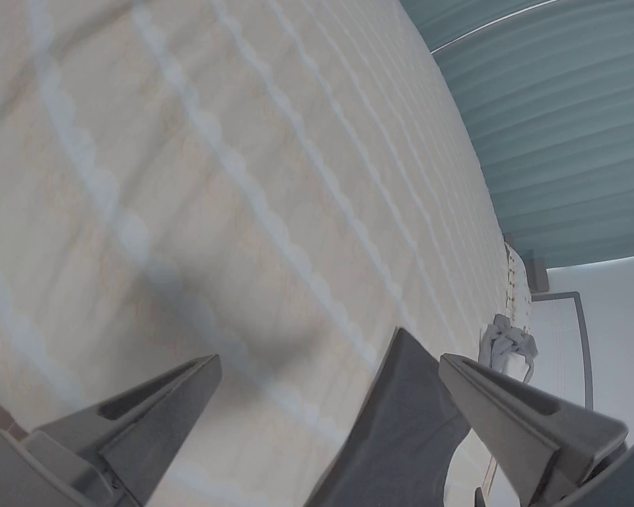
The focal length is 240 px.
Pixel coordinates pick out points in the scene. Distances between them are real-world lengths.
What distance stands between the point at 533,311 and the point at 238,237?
177.1 cm

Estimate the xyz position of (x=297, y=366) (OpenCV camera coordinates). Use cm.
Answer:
(-1.4, 8.0, 16.1)

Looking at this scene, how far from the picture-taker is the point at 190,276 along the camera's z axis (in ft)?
0.402

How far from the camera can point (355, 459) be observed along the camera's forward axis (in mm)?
165

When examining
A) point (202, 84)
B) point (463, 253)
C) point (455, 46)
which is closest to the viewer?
point (202, 84)

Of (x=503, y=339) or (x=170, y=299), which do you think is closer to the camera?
(x=170, y=299)

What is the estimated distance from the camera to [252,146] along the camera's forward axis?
0.158 m

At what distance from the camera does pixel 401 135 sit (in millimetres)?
334

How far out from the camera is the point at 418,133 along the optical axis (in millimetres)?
391

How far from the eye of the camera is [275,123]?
0.568 ft

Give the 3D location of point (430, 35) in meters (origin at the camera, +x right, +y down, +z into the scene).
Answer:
(0.635, -1.248, 0.956)

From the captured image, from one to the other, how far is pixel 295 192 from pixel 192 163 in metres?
0.078

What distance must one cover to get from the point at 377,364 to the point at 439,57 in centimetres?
161.3

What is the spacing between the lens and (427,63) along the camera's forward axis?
0.675 meters

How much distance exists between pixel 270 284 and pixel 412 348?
0.599 feet

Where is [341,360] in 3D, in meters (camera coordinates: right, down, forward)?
(0.020, 0.090, 0.189)

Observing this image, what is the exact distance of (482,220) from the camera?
0.737 metres

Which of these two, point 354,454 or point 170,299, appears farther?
point 354,454

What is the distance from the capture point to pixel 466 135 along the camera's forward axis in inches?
34.60

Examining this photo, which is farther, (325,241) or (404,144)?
(404,144)

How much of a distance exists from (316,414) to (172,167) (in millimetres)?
197

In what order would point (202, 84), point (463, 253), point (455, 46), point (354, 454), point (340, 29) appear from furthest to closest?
point (455, 46), point (463, 253), point (340, 29), point (354, 454), point (202, 84)

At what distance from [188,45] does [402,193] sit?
282mm
